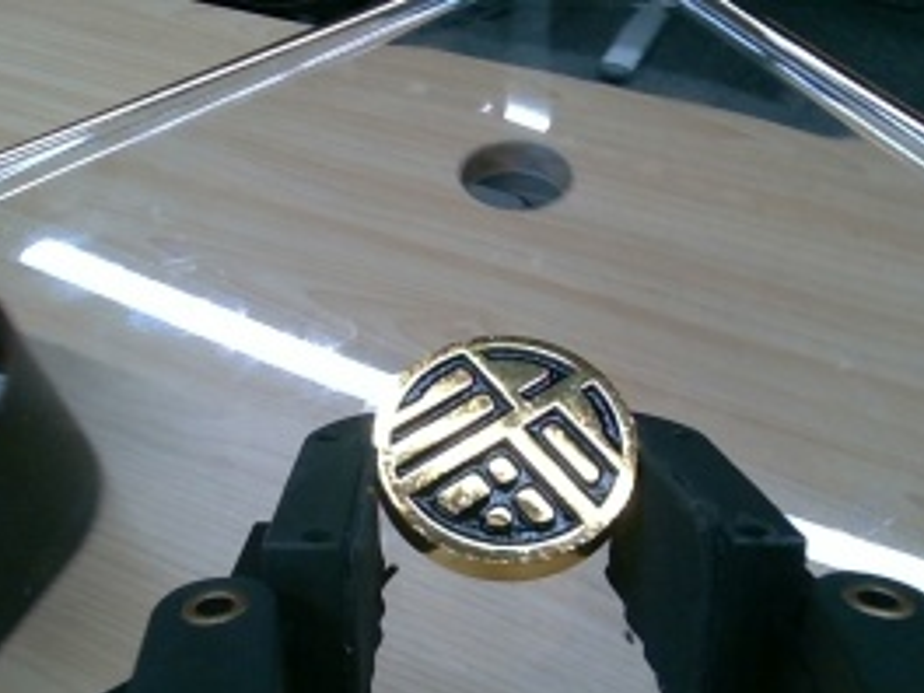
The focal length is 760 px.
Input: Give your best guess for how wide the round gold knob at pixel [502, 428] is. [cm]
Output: ~3.1 cm
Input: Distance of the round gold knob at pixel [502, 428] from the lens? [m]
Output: ~0.095 m
